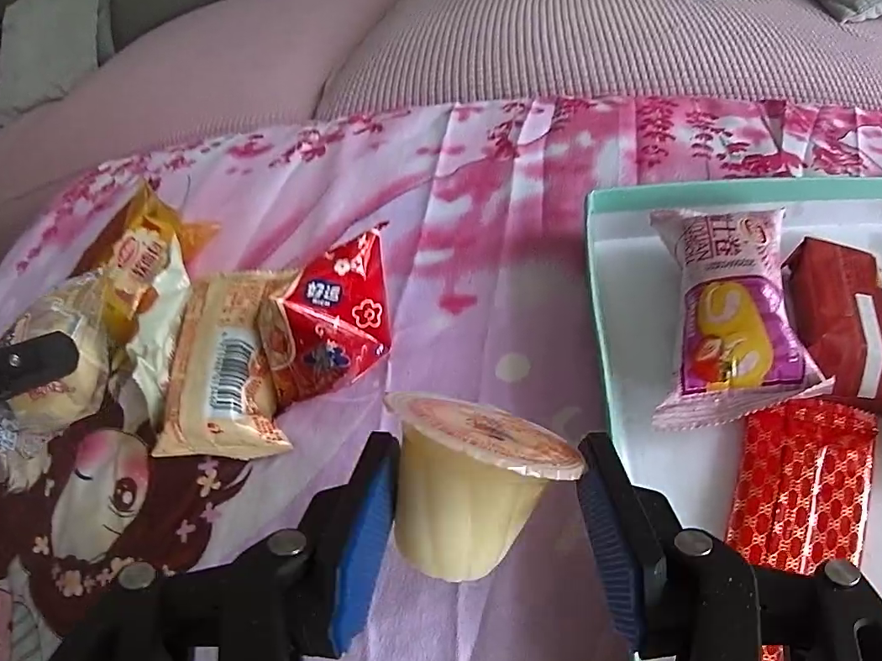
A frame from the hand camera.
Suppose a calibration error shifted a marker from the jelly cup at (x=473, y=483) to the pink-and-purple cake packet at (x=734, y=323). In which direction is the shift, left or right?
right
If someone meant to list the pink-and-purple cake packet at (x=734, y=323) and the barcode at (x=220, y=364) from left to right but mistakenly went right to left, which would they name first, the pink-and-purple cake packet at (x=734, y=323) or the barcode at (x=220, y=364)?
the pink-and-purple cake packet
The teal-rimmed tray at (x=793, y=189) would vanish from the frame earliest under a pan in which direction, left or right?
left
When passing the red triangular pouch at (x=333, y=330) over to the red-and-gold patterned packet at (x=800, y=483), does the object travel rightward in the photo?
yes
